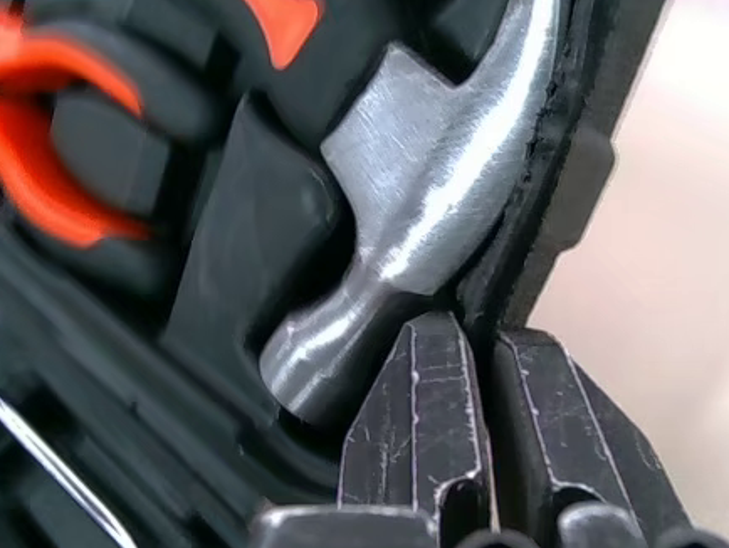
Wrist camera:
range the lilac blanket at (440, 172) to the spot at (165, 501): can't see any lilac blanket
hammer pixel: (434, 204)
